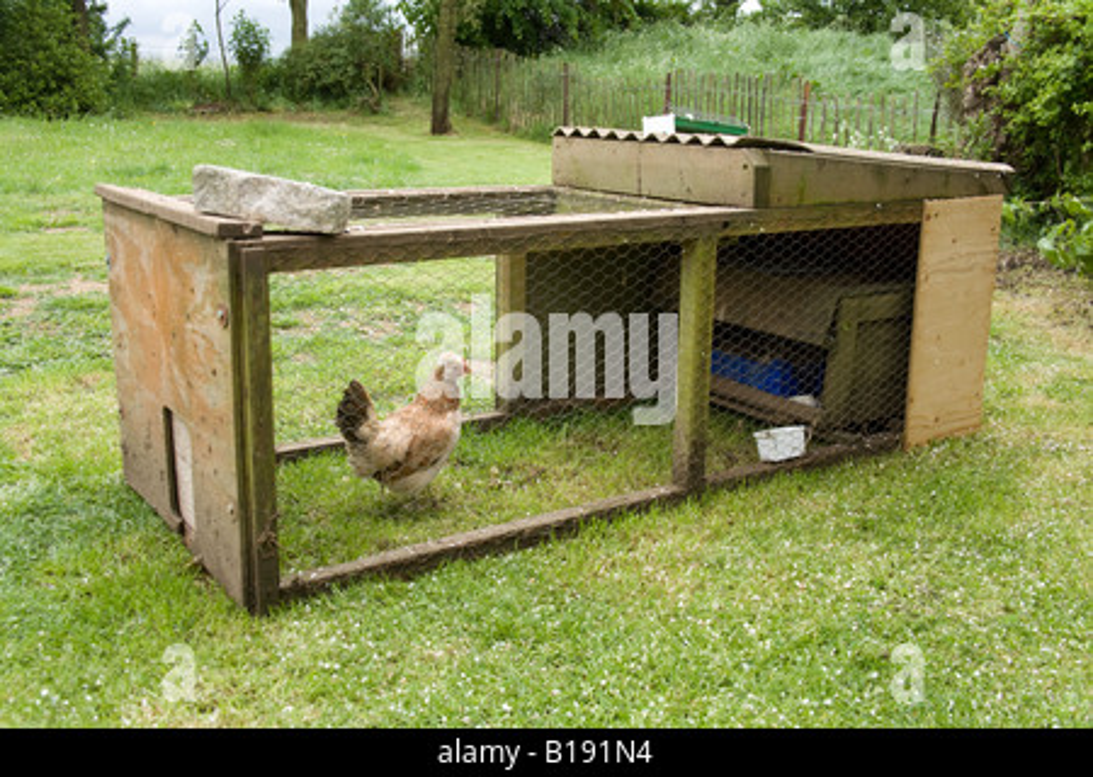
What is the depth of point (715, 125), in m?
5.141
